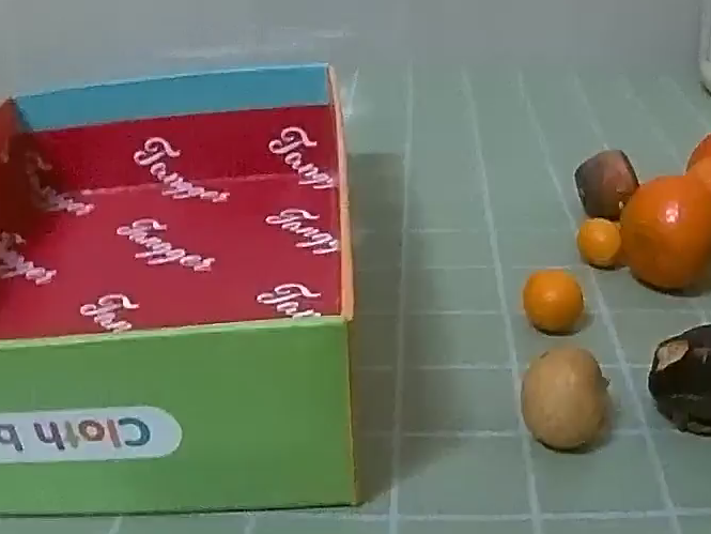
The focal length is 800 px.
the small brown fruit at 568,403 aperture needed (inches) = 1.0
more distant: the colourful box at 105,302 or the small brown fruit at 568,403 = colourful box
distance from the small brown fruit at 568,403 to the colourful box at 105,302 (inches) = 7.2
